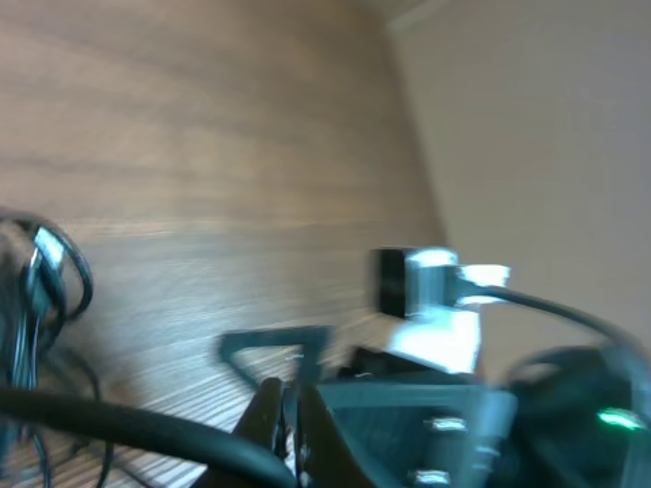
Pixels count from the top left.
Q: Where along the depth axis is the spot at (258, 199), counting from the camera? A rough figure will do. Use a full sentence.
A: In this image, the depth of the spot at (258, 199) is roughly 44 cm.
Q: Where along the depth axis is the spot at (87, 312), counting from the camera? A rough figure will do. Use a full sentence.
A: In this image, the depth of the spot at (87, 312) is roughly 28 cm.
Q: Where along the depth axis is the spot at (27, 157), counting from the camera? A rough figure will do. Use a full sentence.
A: In this image, the depth of the spot at (27, 157) is roughly 27 cm.
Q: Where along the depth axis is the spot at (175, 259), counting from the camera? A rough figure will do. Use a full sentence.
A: In this image, the depth of the spot at (175, 259) is roughly 34 cm.
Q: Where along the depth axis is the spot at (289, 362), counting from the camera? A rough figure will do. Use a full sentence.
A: In this image, the depth of the spot at (289, 362) is roughly 42 cm.
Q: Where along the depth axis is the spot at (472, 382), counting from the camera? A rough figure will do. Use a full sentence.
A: In this image, the depth of the spot at (472, 382) is roughly 18 cm.
